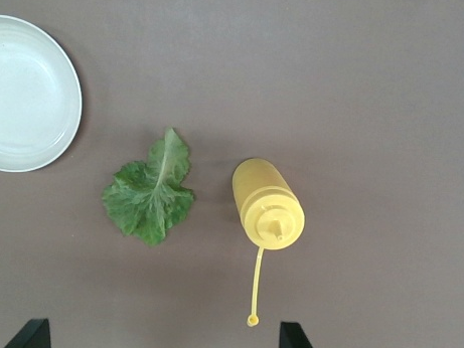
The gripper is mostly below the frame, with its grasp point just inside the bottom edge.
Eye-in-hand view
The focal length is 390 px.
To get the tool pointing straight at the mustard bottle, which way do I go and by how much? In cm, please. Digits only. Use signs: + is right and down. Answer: (8.8, -1.0)
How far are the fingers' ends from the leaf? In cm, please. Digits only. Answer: 38.9
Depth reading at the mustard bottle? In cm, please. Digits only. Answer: 38.5
